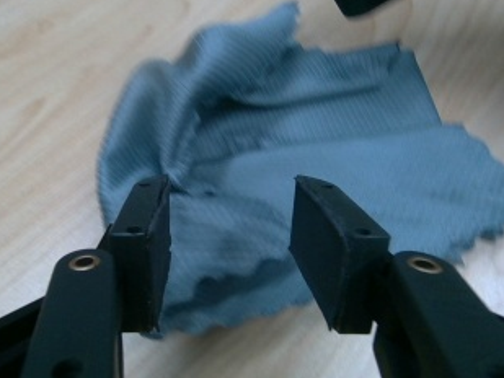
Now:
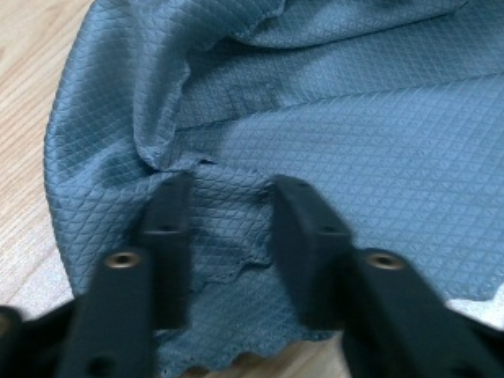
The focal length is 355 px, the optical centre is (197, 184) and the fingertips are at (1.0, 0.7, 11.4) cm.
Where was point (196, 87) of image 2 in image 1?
[200, 133]
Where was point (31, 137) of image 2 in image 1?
[70, 166]
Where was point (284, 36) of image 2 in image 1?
[265, 97]
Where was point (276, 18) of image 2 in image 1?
[259, 86]
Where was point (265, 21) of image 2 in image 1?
[251, 88]
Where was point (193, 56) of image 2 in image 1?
[200, 108]
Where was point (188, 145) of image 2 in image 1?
[195, 175]
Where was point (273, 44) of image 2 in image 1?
[257, 103]
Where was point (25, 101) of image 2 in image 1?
[64, 139]
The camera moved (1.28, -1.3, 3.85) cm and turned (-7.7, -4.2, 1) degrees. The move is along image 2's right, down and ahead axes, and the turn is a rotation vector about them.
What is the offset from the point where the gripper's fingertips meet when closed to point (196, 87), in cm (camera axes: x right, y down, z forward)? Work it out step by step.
Match in image 1: (200, 133)
Lens distortion: small
Without the rotation = (200, 133) rotated by (7.7, 4.2, -1) degrees = (225, 82)
Shift in x = 225 − 196 = 29 px
Pixels from centre = 225 − 197 = 28 px
Depth = (focal length × move right − pixels from centre × move ahead) / shift = (355 × 1.28 − 28 × 3.85) / 29 = (454.4 − 107.8) / 29 = 346.6 / 29 = 12.0 cm
Right of the camera = (x − centre x) × depth / focal length = (196 − 197) × 12.0 / 355 = 0.0 cm
Down from the camera = (y − centre y) × depth / focal length = (87 − 184) × 12.0 / 355 = -3.3 cm
From the fingertips = (right, down, depth) − fingertips = (0.0, -3.3, 12.0) − (1.0, 0.7, 11.4) = (-1.0, -4.0, 0.6) cm
Is that point where the fingertips would close? no
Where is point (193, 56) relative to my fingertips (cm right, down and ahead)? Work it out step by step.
Match in image 1: (200, 108)
Lens distortion: small
Without the rotation = (200, 108) rotated by (7.7, 4.2, -1) degrees = (225, 56)
Shift in x = 225 − 193 = 32 px
Pixels from centre = 225 − 197 = 28 px
Depth = (focal length × move right − pixels from centre × move ahead) / shift = (355 × 1.28 − 28 × 3.85) / 32 = (454.4 − 107.8) / 32 = 346.6 / 32 = 10.8 cm
Right of the camera = (x − centre x) × depth / focal length = (193 − 197) × 10.8 / 355 = -0.1 cm
Down from the camera = (y − centre y) × depth / focal length = (56 − 184) × 10.8 / 355 = -3.9 cm
From the fingertips = (right, down, depth) − fingertips = (-0.1, -3.9, 10.8) − (1.0, 0.7, 11.4) = (-1.1, -4.6, -0.6) cm
Is that point where the fingertips would close? no
